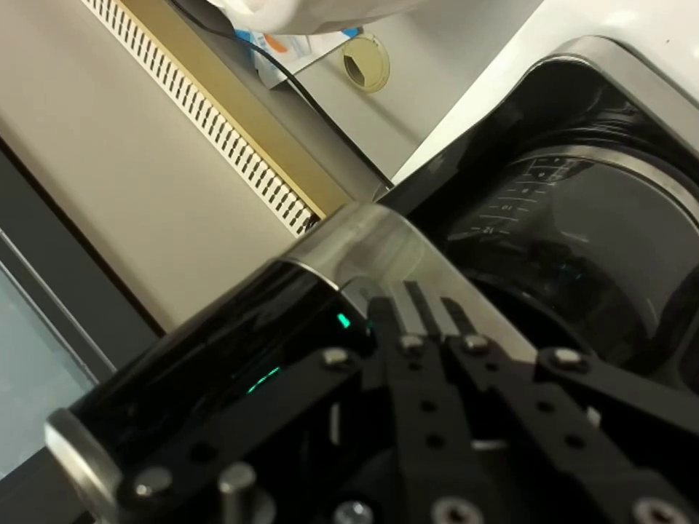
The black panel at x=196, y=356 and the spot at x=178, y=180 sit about 0.510 m from each other.
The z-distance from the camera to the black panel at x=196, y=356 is 0.162 m.
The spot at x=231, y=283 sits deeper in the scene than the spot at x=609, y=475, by 0.524 m.
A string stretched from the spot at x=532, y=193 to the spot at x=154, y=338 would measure 0.414 m.
